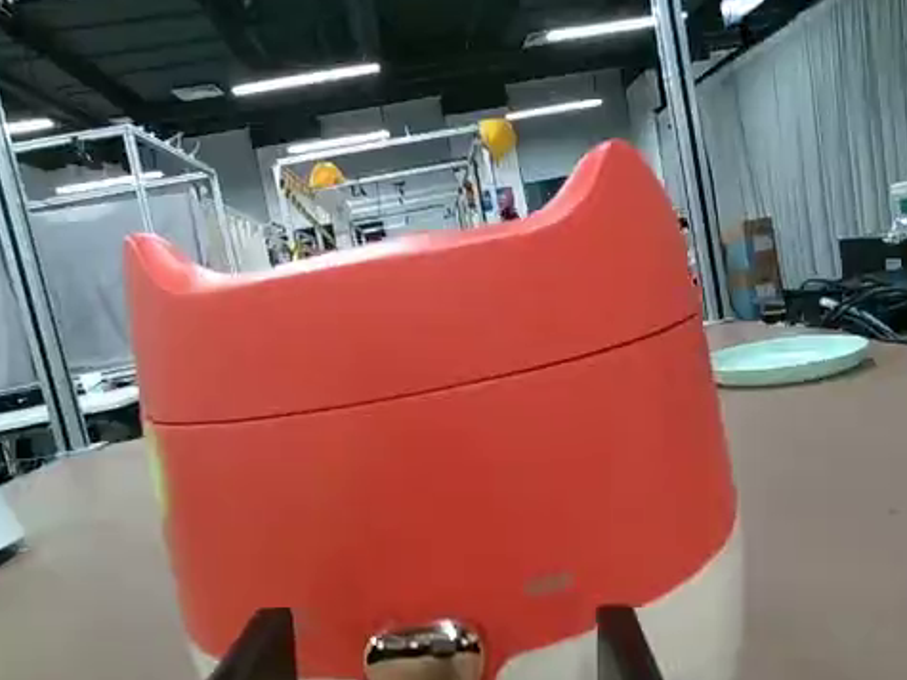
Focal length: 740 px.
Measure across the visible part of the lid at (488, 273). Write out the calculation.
Physical size ≈ 14.7 cm
Edges: (134, 343), (681, 235)
Apparent size = √((681 − 134)² + (343 − 235)²) = 558 px
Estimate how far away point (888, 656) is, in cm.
28.2
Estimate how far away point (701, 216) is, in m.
1.316
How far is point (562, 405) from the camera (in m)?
0.166
